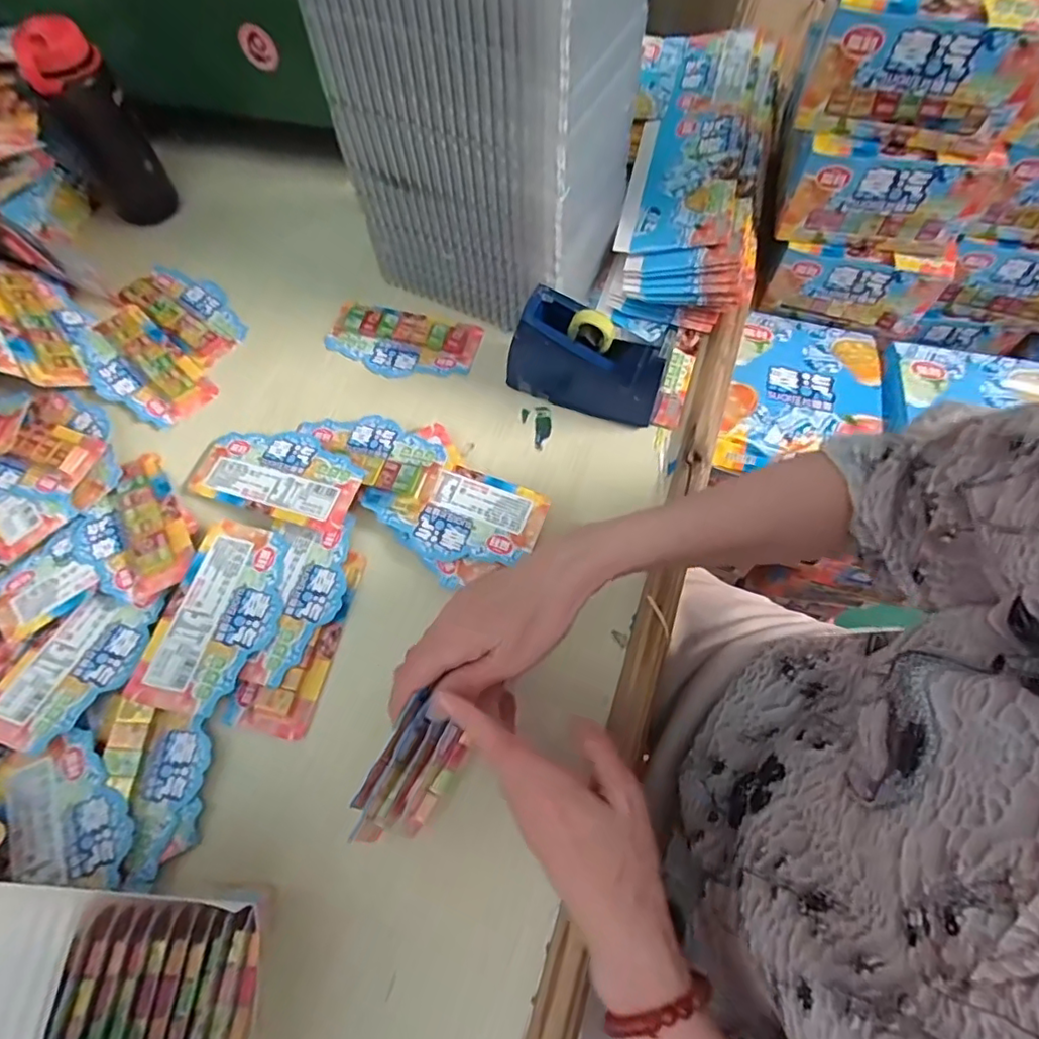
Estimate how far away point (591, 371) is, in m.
0.495
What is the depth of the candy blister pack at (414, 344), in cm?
57.9
